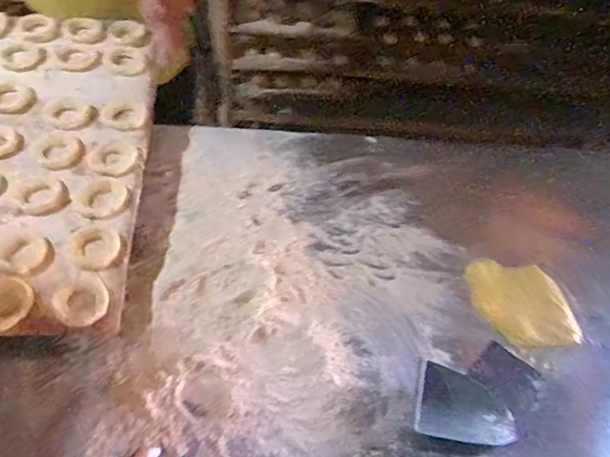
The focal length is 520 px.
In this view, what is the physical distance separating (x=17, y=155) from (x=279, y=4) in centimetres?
119.0

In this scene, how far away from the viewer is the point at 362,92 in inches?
73.63

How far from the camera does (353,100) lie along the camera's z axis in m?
1.89

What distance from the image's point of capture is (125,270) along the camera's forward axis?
664 mm

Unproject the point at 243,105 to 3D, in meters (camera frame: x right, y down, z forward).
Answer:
(-0.222, -0.443, 1.867)

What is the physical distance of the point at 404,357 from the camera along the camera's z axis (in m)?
0.65

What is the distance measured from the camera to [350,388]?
619mm

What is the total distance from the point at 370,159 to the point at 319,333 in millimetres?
334

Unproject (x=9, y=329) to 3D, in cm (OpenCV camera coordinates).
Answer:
(-33.6, 11.5, 59.6)

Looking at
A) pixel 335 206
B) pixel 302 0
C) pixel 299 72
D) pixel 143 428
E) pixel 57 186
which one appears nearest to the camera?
pixel 143 428

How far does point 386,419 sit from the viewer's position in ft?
1.97

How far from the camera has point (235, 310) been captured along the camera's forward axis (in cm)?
66.1

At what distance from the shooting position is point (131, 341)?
63.0cm

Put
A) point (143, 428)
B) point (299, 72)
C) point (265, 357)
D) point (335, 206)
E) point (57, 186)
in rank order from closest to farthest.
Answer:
point (143, 428) → point (265, 357) → point (57, 186) → point (335, 206) → point (299, 72)

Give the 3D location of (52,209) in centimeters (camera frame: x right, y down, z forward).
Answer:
(-33.2, -2.5, 68.8)

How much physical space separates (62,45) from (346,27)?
1.06m

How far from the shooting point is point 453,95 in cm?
169.7

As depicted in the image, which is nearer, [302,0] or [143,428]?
[143,428]

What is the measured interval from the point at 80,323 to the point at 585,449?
0.60m

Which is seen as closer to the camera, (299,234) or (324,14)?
(299,234)

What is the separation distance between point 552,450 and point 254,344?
1.199ft

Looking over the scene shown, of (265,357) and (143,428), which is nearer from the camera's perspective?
(143,428)

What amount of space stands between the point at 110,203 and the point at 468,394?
20.37 inches
